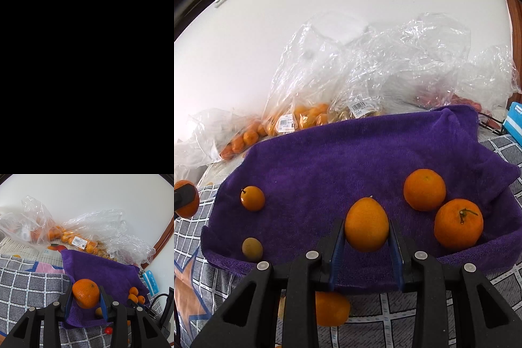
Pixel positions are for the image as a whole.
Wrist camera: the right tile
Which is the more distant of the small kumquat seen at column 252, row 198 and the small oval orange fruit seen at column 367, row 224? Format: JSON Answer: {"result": "small kumquat"}
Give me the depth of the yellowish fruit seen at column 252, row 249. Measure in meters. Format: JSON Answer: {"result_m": 0.120}
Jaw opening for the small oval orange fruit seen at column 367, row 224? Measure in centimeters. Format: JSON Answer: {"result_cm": 3.0}
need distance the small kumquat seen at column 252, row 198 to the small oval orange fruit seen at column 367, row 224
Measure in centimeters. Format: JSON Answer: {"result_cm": 14.6}
